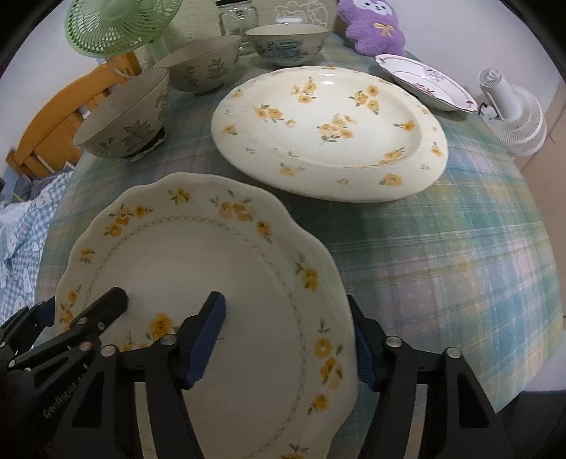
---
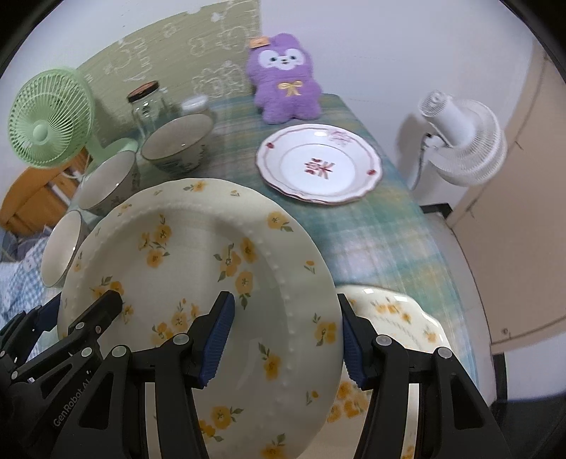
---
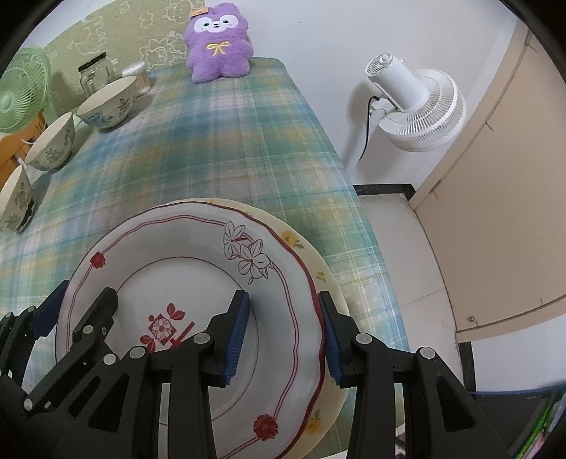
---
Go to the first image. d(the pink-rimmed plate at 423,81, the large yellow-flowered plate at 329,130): 10.5 inches
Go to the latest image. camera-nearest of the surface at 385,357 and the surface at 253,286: The surface at 385,357
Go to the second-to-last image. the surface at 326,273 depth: 4.0 inches
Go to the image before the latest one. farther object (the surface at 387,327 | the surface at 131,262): The surface at 387,327
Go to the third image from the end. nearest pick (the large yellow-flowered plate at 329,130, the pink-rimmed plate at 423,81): The large yellow-flowered plate
